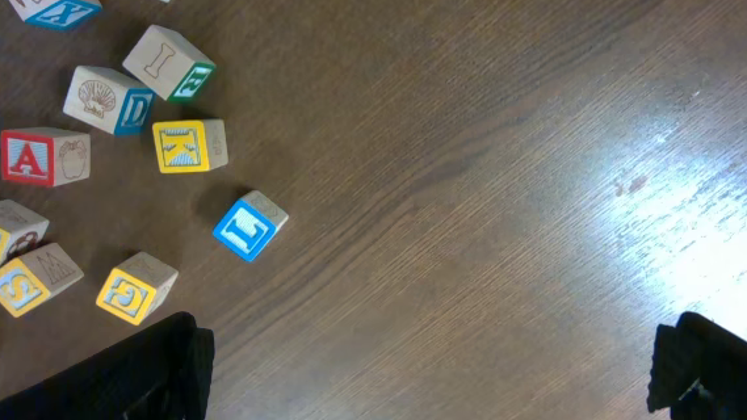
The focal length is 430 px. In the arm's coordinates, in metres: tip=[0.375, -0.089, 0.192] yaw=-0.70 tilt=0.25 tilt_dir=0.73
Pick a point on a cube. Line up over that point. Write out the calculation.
Cube: pixel (43, 151)
Going straight down, the gripper lands at: (401, 181)
Offset right in the image ≈ -0.215 m
Offset up in the image ≈ 0.026 m
Image right, in the arm's axes = (cos(yaw), sin(yaw)) = (cos(-0.70), sin(-0.70)) = (0.765, -0.644)
Image up, in the arm's axes = (-sin(yaw), cos(yaw)) = (0.644, 0.765)
Move = offset right × image right + offset up × image up = -0.215 × (0.765, -0.644) + 0.026 × (0.644, 0.765) = (-0.148, 0.158) m
Target = tip + move = (0.375, -0.089) + (-0.148, 0.158) = (0.227, 0.069) m
Length of the move = √((-0.148)² + 0.158²) = 0.216 m
Lined up before the move (within 0.02 m)? 0.216 ≥ 0.02, so no
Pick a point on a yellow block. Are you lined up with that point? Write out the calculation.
Yellow block: pixel (126, 297)
Going straight down, the gripper lands at: (401, 181)
Offset right in the image ≈ -0.178 m
Offset up in the image ≈ -0.070 m
Image right, in the arm's axes = (cos(yaw), sin(yaw)) = (cos(-0.70), sin(-0.70)) = (0.765, -0.644)
Image up, in the arm's axes = (-sin(yaw), cos(yaw)) = (0.644, 0.765)
Move = offset right × image right + offset up × image up = -0.178 × (0.765, -0.644) + (-0.070) × (0.644, 0.765) = (-0.181, 0.061) m
Target = tip + move = (0.375, -0.089) + (-0.181, 0.061) = (0.194, -0.028) m
Length of the move = √((-0.181)² + 0.061²) = 0.191 m
Lined up (within 0.02 m)? 0.191 ≥ 0.02, so no
